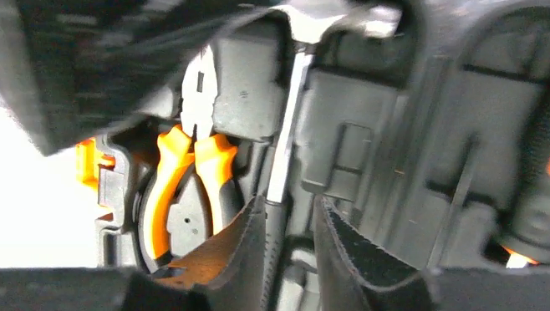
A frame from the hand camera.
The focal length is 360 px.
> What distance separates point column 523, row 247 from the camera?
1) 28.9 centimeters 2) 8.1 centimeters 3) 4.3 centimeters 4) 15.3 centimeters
4
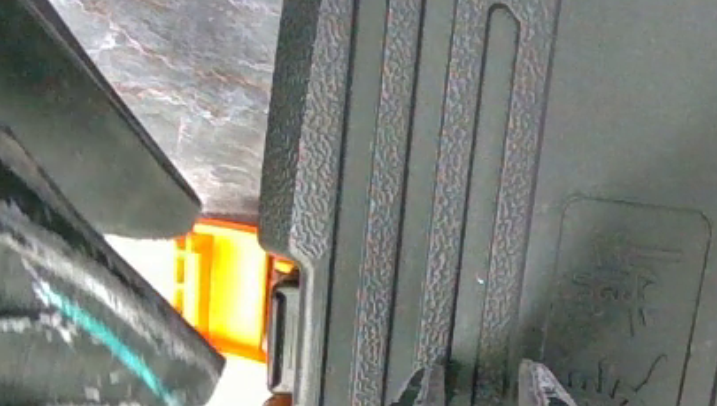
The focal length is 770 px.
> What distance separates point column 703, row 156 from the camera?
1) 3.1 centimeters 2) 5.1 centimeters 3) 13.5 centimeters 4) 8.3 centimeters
3
